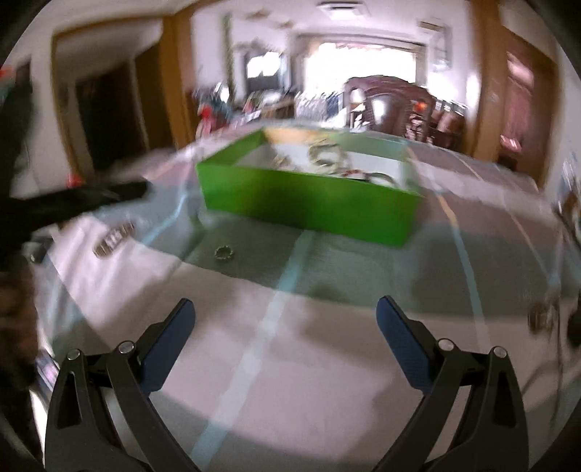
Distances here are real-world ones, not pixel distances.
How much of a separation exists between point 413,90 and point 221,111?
8.555 feet

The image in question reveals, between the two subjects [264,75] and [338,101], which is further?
[338,101]

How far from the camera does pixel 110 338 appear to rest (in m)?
0.155

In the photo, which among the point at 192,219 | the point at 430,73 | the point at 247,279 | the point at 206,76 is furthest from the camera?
the point at 430,73

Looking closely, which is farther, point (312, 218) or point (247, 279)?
point (312, 218)

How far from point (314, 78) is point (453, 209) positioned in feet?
19.754

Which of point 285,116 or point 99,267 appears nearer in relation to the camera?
point 99,267

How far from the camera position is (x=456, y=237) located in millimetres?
250

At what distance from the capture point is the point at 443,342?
0.063m

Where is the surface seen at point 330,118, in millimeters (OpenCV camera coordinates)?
(970, -2643, 4472)

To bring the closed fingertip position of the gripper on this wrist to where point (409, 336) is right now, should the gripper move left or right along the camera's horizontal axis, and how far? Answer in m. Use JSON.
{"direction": "right", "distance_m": 0.048}

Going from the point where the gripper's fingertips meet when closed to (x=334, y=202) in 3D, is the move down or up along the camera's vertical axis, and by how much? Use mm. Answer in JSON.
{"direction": "up", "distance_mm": 73}

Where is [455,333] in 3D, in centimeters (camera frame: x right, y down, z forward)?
(15.7, 9.1, 15.0)

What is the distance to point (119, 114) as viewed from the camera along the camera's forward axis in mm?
3004

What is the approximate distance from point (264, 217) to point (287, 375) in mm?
194

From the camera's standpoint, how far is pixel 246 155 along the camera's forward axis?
0.383 metres

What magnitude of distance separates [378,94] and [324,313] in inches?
40.94

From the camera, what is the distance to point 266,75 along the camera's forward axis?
3.942 m

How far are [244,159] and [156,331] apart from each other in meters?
0.352

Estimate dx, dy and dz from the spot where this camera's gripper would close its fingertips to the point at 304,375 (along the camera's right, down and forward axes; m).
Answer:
(0.011, 0.068, 0.014)

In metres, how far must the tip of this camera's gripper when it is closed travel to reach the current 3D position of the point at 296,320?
0.063

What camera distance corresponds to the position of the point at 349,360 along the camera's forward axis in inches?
5.90

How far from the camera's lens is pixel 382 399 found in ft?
0.397

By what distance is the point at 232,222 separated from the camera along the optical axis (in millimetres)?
288

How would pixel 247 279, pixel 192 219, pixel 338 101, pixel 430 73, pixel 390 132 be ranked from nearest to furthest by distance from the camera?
1. pixel 247 279
2. pixel 192 219
3. pixel 390 132
4. pixel 430 73
5. pixel 338 101

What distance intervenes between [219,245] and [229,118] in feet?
10.052

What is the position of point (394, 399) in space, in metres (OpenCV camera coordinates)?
(0.080, 0.122, 0.119)
